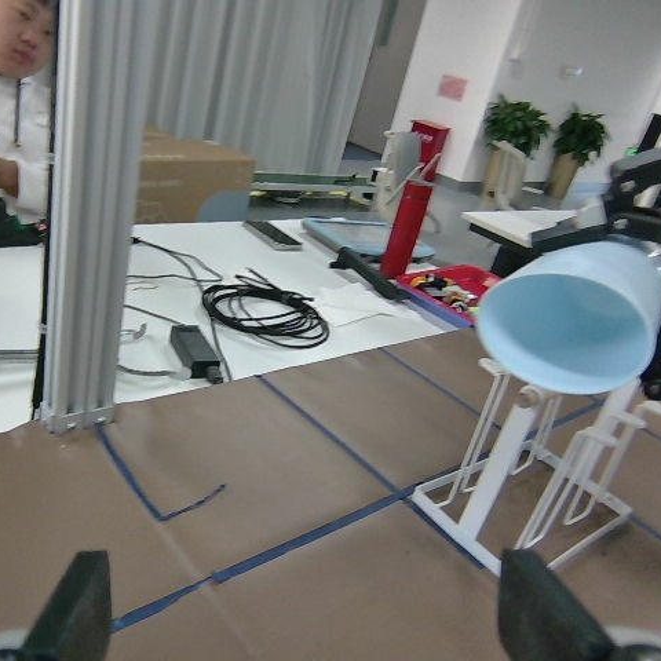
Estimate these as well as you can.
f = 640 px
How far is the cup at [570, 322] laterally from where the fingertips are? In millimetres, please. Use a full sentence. I need to move sideways to line up with the cup at [570, 322], and the move is 186 mm to the right.
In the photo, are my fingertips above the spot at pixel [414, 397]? No.
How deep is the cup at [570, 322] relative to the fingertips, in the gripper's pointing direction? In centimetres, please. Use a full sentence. The forward offset of the cup at [570, 322] from the gripper's fingertips along the tool axis is 25.9 cm.
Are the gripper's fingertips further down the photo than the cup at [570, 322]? Yes.
